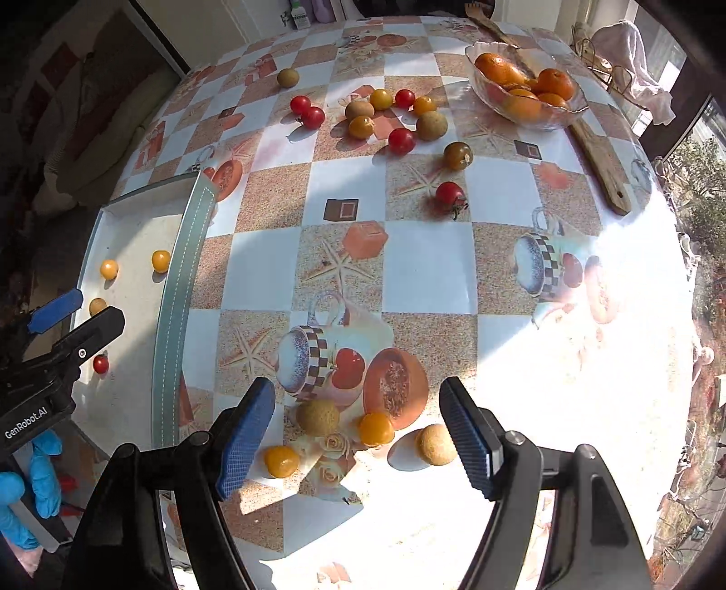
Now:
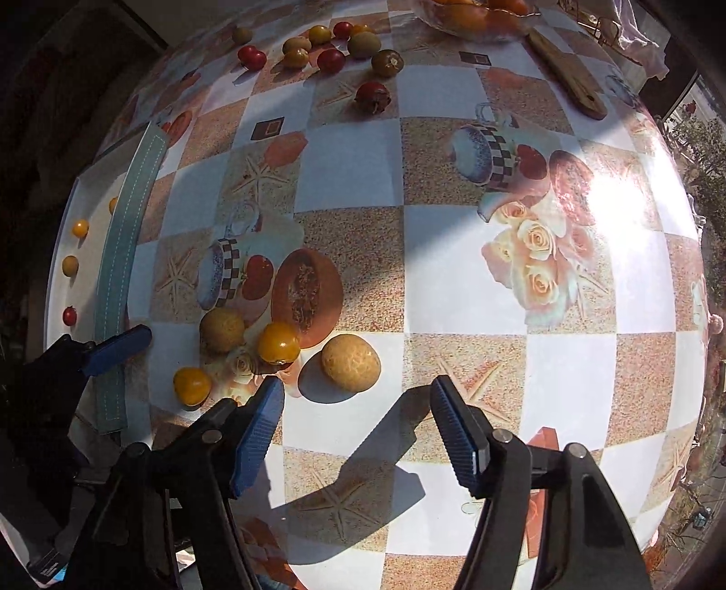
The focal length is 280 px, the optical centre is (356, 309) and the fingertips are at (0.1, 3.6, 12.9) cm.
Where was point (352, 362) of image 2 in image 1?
[447, 448]
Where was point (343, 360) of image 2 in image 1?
[440, 447]
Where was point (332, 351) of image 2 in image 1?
[431, 440]
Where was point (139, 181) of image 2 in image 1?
[191, 239]
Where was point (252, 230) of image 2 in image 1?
[339, 323]
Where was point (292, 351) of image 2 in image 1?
[391, 437]
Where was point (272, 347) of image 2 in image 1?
[375, 436]
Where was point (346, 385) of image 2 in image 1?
[440, 464]
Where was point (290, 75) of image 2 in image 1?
[355, 145]
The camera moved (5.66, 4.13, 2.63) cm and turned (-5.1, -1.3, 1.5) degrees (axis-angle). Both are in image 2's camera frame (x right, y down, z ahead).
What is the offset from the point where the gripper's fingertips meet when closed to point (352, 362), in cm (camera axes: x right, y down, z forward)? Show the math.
In image 1: (447, 448)
Lens distortion: too large to triangulate
Depth by eye ≈ 11.5 cm
Right of the camera = (x − centre x) × depth ÷ focal length = (352 − 356) × 11.5 ÷ 280 = -0.2 cm
Down from the camera = (y − centre y) × depth ÷ focal length = (362 − 309) × 11.5 ÷ 280 = 2.2 cm
From the fingertips = (right, down, depth) − fingertips = (-0.2, 2.2, 11.5) − (0.1, 3.6, 12.9) = (-0.3, -1.4, -1.4) cm
Between the fingers? maybe
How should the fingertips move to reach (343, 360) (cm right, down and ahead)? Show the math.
In image 1: (440, 447)
Lens distortion: too large to triangulate
Depth by eye ≈ 11.5 cm
Right of the camera = (x − centre x) × depth ÷ focal length = (343 − 356) × 11.5 ÷ 280 = -0.5 cm
Down from the camera = (y − centre y) × depth ÷ focal length = (360 − 309) × 11.5 ÷ 280 = 2.1 cm
From the fingertips = (right, down, depth) − fingertips = (-0.5, 2.1, 11.5) − (0.1, 3.6, 12.9) = (-0.6, -1.5, -1.4) cm
Between the fingers? no
